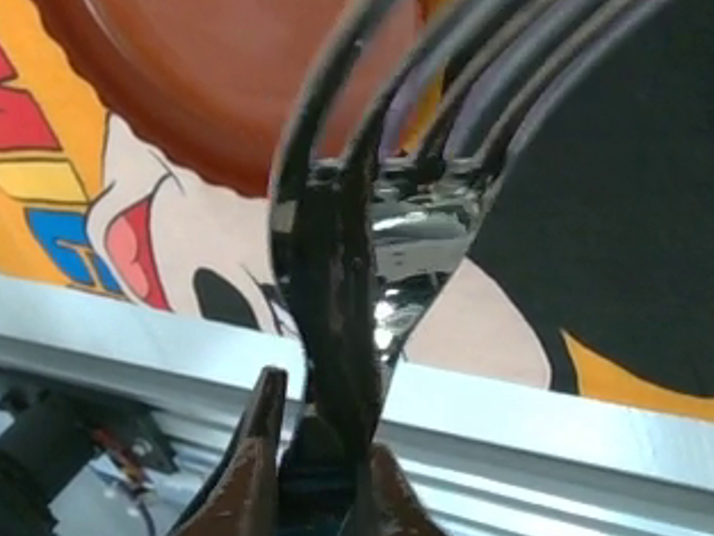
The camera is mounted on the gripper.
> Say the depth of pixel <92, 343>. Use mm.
approx. 587 millimeters
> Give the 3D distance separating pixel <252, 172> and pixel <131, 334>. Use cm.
approx. 22.2 centimeters
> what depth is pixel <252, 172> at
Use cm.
approx. 36.0 centimeters
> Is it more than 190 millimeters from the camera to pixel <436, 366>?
yep
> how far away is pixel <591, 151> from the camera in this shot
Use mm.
approx. 281 millimeters
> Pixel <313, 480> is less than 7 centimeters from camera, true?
nope
